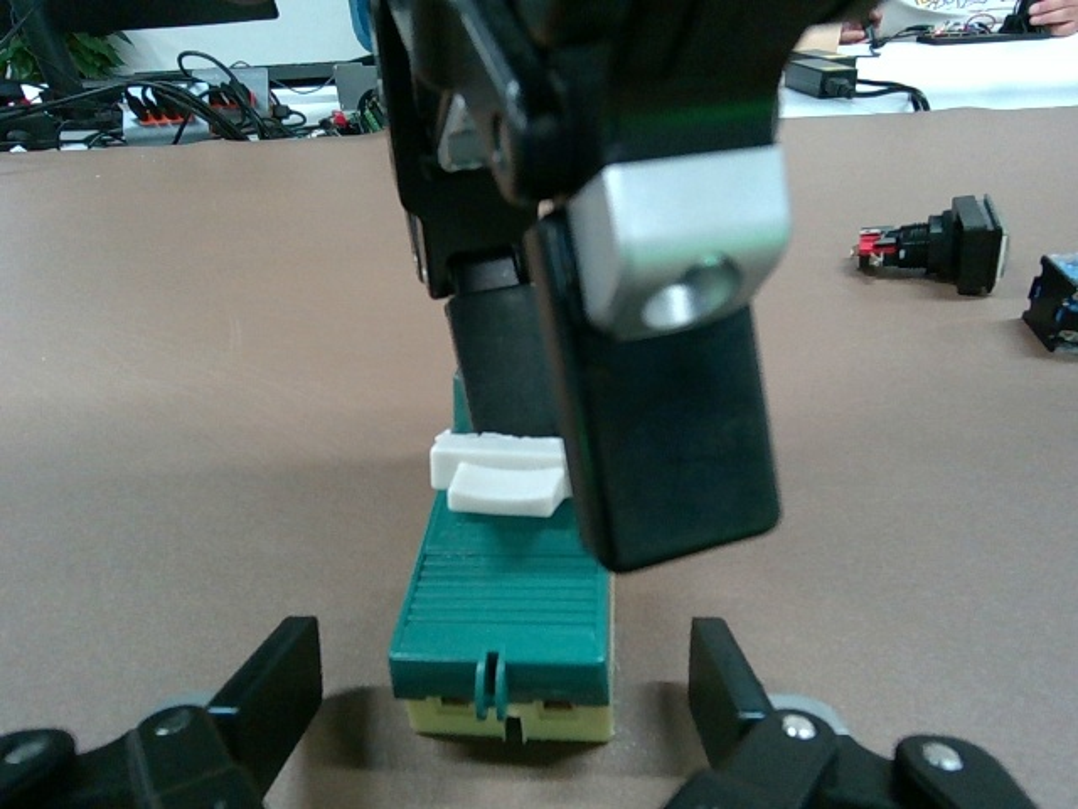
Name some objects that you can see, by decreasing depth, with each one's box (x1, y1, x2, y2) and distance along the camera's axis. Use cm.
- black electrical component: [783, 57, 857, 98], 81.2 cm
- black electrical component: [854, 196, 1007, 295], 29.5 cm
- white plastic clip: [430, 431, 571, 517], 14.4 cm
- green plastic connector block: [389, 492, 613, 742], 12.9 cm

